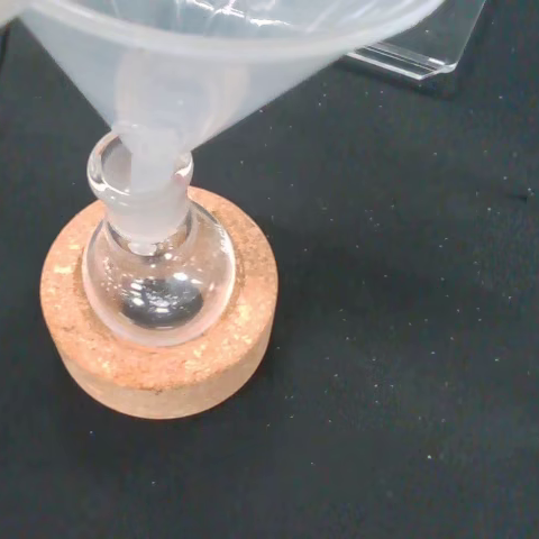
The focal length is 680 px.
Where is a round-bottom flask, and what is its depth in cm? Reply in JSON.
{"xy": [158, 258], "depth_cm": 20.3}
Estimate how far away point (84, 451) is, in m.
0.23
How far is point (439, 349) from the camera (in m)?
0.24
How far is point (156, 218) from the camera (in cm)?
18.3
